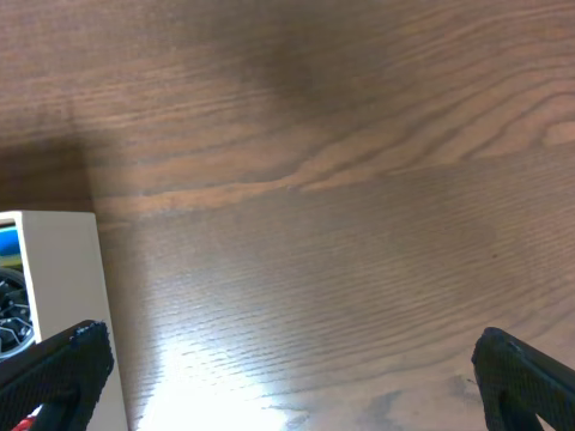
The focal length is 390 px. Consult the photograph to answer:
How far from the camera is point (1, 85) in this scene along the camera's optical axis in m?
0.299

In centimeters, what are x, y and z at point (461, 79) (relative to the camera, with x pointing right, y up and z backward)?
(15.2, 11.9, -33.7)

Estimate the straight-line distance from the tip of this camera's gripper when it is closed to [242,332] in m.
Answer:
0.230

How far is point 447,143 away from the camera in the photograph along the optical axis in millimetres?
335

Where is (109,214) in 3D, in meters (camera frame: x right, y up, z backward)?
(-0.140, 0.000, -0.305)

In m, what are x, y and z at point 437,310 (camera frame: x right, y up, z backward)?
(0.128, -0.081, -0.331)

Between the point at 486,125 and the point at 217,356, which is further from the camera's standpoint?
the point at 486,125

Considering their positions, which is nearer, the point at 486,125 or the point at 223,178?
the point at 223,178

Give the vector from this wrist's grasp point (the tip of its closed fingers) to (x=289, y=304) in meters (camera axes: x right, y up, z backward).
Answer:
(0.002, -0.038, -0.223)

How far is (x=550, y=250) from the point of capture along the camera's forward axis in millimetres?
343

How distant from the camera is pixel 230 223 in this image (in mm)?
315

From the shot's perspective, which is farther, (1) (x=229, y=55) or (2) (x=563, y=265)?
(2) (x=563, y=265)

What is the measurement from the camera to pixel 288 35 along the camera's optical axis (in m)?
0.322

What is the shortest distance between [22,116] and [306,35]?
0.236 meters

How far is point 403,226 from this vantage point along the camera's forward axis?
0.329 metres

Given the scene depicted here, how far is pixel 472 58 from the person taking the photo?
0.338 m

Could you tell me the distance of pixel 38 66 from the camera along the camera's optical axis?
302mm

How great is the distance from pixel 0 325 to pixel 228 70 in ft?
0.773

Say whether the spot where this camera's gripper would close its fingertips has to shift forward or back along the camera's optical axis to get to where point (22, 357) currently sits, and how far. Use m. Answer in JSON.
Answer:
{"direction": "back", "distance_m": 0.022}

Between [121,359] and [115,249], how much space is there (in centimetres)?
8.7

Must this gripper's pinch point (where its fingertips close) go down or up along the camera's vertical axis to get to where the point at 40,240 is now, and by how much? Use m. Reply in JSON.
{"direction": "up", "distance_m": 0.021}

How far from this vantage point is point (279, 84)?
0.321 m

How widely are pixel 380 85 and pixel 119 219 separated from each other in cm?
24.1

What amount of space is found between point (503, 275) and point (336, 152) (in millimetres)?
183

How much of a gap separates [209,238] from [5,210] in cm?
15.7
